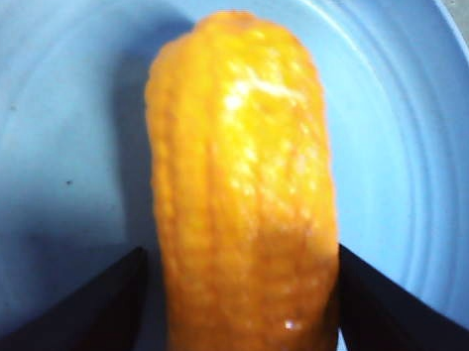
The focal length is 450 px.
Would a move to the left bring the gripper in line with the plate at x=49, y=10? True or false? True.
The plate at x=49, y=10 — how far ahead of the fingertips along the approach axis? Tell me briefly. Roughly 0.024 m ahead of the tips.
How far are the fingers' ends from the corn at x=245, y=209? Tell me briefly. The gap is 0.030 m.
In the wrist cam, what up/down offset separates the end effector's pointing axis from the plate at x=49, y=10? Tell me briefly. Go 0.063 m up.
